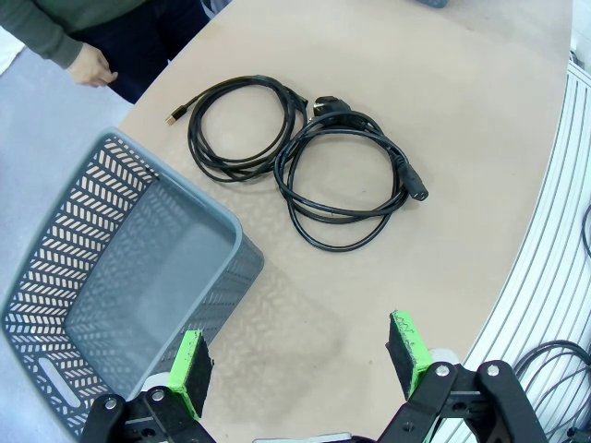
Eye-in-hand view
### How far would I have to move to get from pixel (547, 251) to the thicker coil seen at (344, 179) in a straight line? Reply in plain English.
Around 11.1 inches, point to point.

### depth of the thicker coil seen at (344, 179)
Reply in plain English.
Close to 15.7 inches.

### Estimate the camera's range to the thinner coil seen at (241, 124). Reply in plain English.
I'd say 17.4 inches.

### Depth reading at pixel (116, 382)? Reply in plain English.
Somewhere near 14.8 inches.

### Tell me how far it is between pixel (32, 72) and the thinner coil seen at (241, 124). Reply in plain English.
roughly 98.9 inches

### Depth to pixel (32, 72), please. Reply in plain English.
It's 68.6 inches away.

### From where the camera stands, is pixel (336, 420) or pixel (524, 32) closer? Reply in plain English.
I'd say pixel (336, 420).

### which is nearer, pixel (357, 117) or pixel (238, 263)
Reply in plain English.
Pixel (238, 263) is closer.

